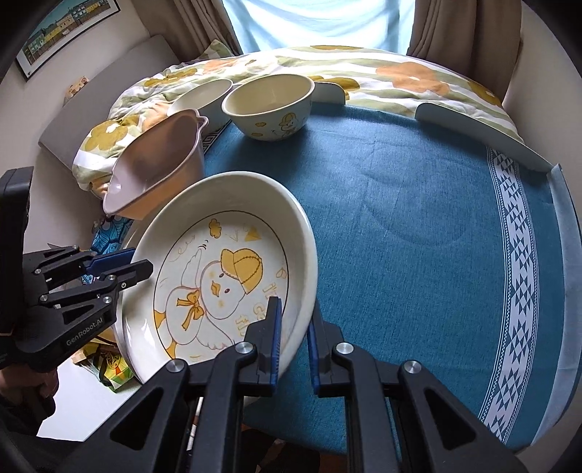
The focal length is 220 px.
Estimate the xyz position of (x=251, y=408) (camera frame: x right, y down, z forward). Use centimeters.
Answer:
(-3.2, 12.9, 14.5)

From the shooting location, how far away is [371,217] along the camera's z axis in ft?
0.645

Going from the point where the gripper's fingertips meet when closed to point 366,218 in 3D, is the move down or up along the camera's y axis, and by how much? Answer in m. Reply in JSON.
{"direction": "up", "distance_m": 0.064}

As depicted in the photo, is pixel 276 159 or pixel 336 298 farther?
pixel 276 159

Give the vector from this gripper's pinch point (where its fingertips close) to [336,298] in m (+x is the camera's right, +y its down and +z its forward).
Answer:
(0.034, 0.004, 0.043)

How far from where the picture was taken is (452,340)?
0.455ft

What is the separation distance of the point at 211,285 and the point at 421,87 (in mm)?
876

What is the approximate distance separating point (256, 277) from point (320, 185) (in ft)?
0.404

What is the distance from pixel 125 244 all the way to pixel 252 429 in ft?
0.882

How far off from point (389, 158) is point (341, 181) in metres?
0.068

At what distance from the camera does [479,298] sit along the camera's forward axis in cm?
14.5

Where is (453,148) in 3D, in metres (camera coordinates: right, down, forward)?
(0.209, -0.129, 0.213)

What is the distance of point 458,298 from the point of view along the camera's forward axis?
0.151 metres

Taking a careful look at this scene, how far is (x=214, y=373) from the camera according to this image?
0.061m

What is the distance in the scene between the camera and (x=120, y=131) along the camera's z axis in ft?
2.083

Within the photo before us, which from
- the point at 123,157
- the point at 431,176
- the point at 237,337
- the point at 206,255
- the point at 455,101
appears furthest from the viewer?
the point at 455,101

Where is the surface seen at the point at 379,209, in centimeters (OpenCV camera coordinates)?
(8.3, -3.7, 19.9)

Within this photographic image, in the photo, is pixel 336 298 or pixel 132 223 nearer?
pixel 336 298

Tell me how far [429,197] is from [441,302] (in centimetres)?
10.8

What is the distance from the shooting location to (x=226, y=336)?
0.136m

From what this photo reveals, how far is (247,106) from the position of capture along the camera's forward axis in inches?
10.00

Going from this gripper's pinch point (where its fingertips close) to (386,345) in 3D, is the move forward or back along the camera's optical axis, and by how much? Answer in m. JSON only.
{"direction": "forward", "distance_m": 0.021}

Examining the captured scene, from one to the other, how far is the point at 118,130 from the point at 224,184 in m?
0.960

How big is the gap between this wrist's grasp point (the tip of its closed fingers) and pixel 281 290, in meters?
0.014

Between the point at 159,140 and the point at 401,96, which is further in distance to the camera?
the point at 401,96

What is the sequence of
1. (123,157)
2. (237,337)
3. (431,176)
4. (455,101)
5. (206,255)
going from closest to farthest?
1. (237,337)
2. (206,255)
3. (431,176)
4. (123,157)
5. (455,101)

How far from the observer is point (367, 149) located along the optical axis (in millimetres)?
231
